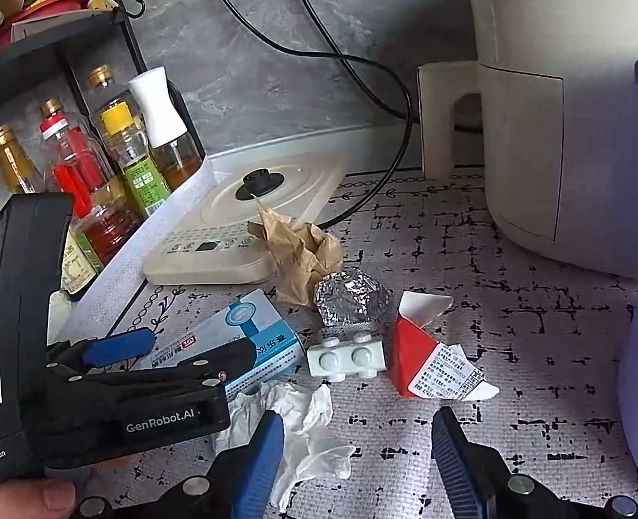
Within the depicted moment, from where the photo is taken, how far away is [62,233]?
0.390ft

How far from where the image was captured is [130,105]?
408 millimetres

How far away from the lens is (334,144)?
0.443 meters

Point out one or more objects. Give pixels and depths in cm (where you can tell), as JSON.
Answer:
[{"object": "blue-and-white medicine box", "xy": [260, 341]}, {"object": "large cream appliance", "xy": [584, 90], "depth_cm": 14.5}, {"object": "white blister pack", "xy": [347, 359], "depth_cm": 19.0}, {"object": "dish rack", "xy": [26, 62]}, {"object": "foil ball", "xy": [350, 296], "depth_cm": 21.3}, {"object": "red-and-white carton", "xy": [425, 359], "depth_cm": 17.0}]

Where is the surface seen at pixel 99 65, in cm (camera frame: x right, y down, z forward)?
(-35.0, -32.2, 44.8)

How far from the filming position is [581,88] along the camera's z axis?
146 millimetres

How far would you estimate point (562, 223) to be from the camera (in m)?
0.199

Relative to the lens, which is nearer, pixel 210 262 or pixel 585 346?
pixel 585 346

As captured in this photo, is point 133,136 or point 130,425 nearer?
point 130,425

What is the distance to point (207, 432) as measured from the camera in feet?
0.417

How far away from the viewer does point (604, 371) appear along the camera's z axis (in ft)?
0.500

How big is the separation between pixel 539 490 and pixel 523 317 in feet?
0.536

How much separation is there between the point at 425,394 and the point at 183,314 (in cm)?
22.1

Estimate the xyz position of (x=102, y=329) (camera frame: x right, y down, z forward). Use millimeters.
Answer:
(-224, 61, 326)

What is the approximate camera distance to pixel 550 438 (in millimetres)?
136

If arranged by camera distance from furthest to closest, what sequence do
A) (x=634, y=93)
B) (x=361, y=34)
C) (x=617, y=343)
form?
(x=361, y=34)
(x=617, y=343)
(x=634, y=93)

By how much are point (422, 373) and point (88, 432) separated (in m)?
0.153

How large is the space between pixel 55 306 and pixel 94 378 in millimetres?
359
